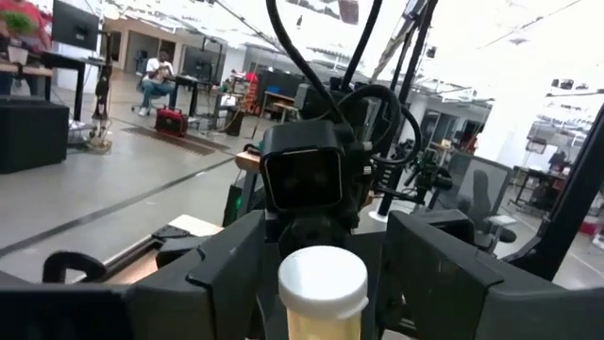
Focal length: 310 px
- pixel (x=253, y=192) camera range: 71 in
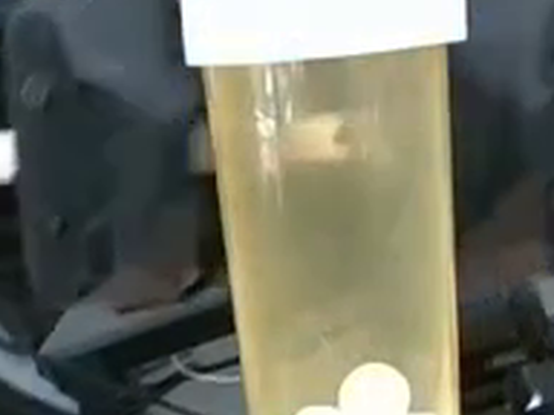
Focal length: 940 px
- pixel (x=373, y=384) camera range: 4 in
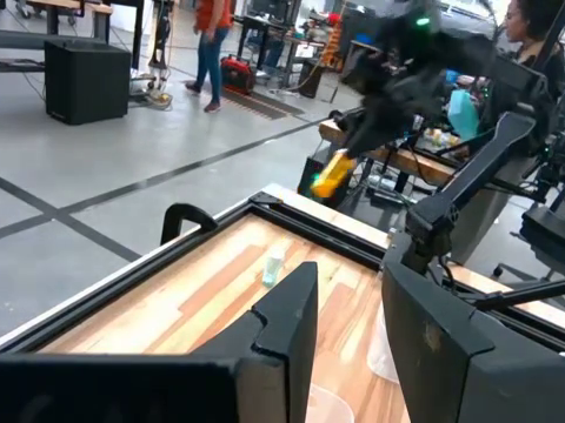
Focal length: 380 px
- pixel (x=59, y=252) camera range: 74 in
